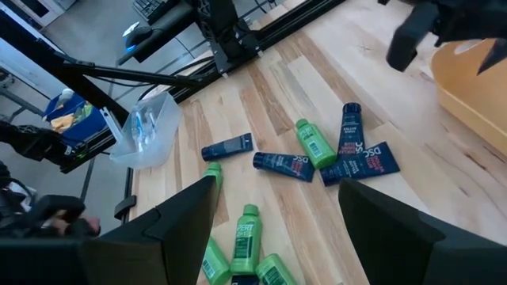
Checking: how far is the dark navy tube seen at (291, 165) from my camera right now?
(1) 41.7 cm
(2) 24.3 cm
1

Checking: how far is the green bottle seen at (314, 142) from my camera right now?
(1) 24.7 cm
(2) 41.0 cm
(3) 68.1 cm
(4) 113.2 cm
2

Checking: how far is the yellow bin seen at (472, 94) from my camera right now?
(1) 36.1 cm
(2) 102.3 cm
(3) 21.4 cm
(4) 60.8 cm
1

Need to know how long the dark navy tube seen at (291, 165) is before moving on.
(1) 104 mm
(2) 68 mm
1

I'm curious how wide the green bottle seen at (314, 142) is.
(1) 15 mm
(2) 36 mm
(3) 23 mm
2

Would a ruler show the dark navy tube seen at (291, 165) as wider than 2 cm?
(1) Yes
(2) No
1

